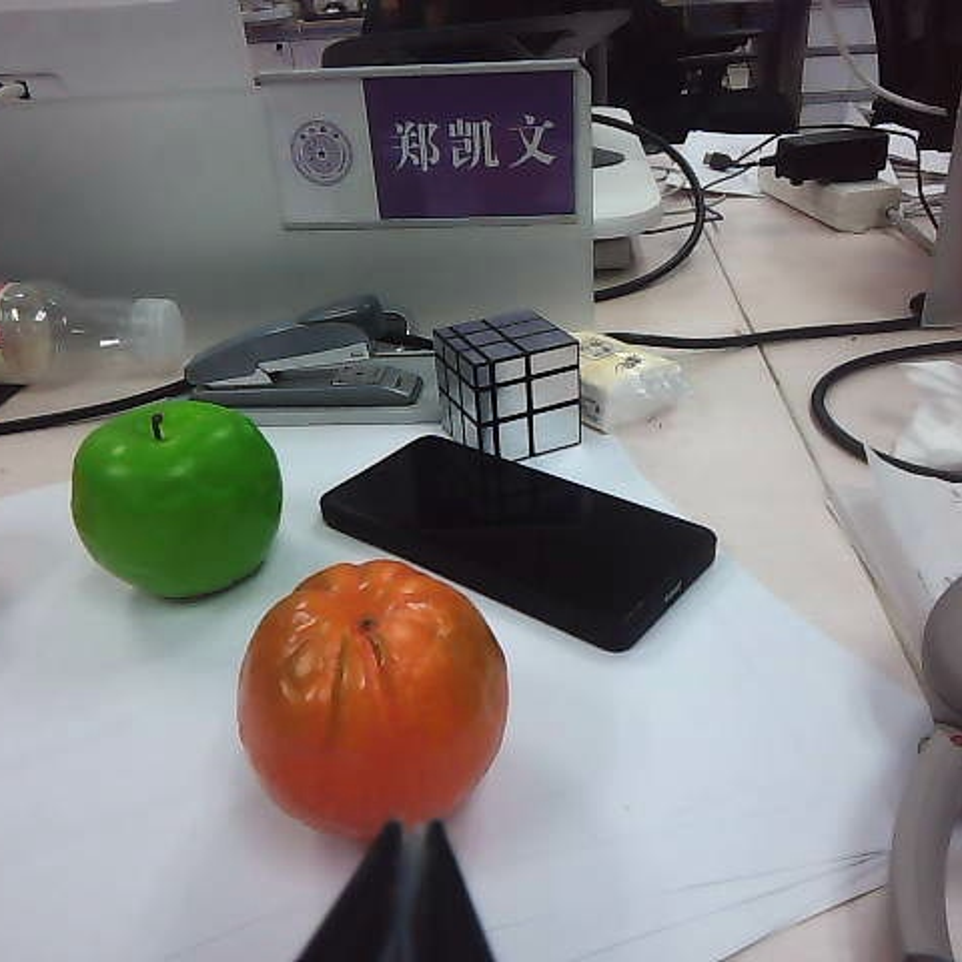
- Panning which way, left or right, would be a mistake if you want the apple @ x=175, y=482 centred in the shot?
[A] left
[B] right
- [B] right
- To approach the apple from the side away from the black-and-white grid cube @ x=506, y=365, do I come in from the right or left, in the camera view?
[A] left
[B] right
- [A] left
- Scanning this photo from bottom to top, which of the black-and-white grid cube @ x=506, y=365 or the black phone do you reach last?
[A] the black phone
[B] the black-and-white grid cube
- [B] the black-and-white grid cube
